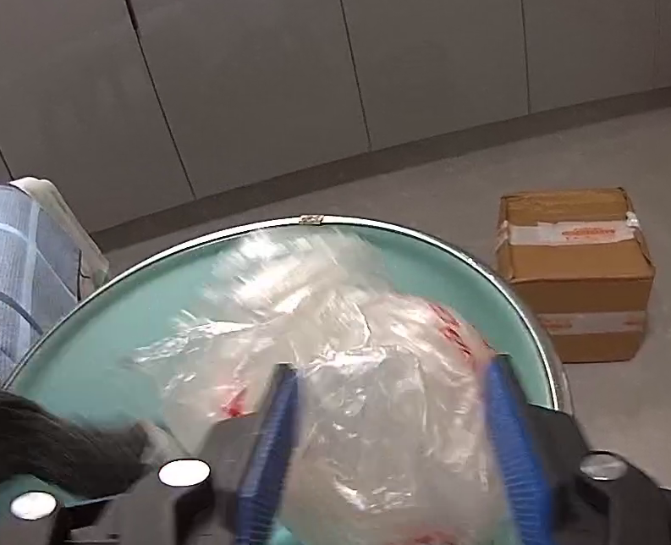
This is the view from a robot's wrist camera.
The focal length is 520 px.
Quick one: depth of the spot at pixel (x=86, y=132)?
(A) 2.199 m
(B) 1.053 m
(B)
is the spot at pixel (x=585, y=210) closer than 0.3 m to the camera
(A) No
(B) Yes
(A)
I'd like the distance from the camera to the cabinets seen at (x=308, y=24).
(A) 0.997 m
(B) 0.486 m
(A)
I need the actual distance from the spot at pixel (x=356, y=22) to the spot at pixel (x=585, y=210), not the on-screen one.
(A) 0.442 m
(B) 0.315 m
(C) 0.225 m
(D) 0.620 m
(D)
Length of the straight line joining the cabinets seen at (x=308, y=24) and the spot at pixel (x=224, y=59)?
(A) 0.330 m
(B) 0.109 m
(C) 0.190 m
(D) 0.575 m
(C)
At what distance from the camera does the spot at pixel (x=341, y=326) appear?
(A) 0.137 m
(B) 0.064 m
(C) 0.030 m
(A)
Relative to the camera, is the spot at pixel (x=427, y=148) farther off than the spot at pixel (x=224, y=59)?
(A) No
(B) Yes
(B)
